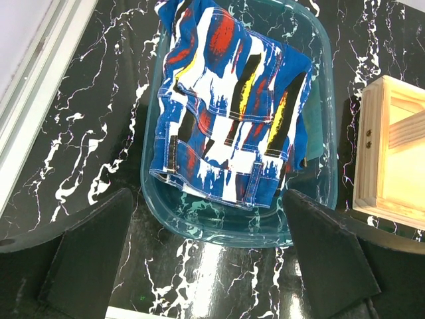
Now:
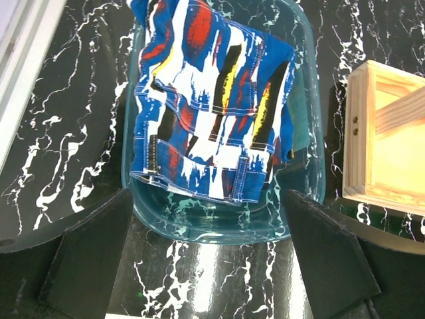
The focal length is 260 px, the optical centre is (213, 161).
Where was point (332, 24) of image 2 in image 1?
[349, 38]
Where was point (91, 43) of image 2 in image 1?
[117, 46]
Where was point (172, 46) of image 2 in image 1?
[196, 52]
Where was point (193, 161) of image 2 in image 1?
[209, 163]
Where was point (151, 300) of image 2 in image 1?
[159, 298]
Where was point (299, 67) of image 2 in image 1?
[315, 79]
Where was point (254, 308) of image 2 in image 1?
[259, 313]
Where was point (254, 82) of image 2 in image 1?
[271, 91]
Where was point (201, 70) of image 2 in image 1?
[221, 77]
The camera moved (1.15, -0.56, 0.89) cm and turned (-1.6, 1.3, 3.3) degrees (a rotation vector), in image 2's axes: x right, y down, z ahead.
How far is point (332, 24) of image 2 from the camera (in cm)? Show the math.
Same point in image 1: (349, 38)
Lens distortion: small
Corrected for the turn = (349, 38) rotated by (1.6, -1.3, -3.3) degrees = (336, 23)
Disparity in x = 336 - 332 = 4 px, too small to triangulate
Depth ≈ 51.1 cm
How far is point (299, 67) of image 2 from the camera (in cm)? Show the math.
Same point in image 1: (315, 79)
Lens distortion: small
Corrected for the turn = (315, 79) rotated by (1.6, -1.3, -3.3) degrees = (304, 66)
Disparity in x = 304 - 299 = 5 px, too small to triangulate
Depth ≈ 38.1 cm
